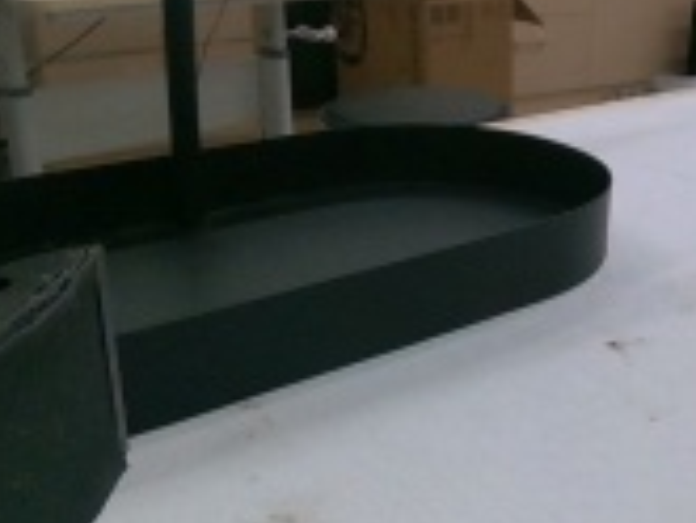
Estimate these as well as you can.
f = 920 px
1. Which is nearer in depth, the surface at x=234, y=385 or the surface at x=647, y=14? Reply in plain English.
The surface at x=234, y=385 sits closer.
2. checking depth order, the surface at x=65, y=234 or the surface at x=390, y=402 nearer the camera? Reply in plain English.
Pretty sure it's the surface at x=390, y=402.
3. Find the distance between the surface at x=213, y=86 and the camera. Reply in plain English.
That's 80.6 inches.
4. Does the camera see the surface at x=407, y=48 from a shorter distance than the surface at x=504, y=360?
No
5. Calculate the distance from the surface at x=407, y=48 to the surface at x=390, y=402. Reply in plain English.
Estimated: 82.0 inches.
